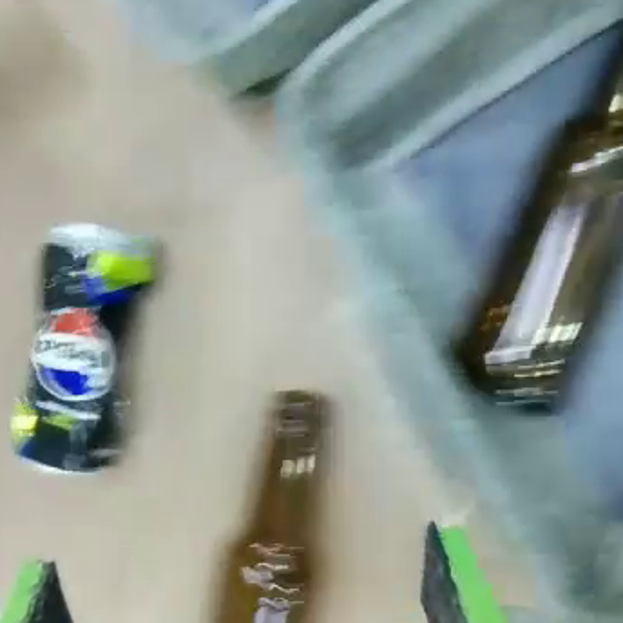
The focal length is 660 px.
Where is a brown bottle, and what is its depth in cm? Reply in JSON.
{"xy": [263, 580], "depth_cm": 30.7}
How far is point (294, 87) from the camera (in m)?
0.23
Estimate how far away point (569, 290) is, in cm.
22.8
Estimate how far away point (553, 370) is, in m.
0.23
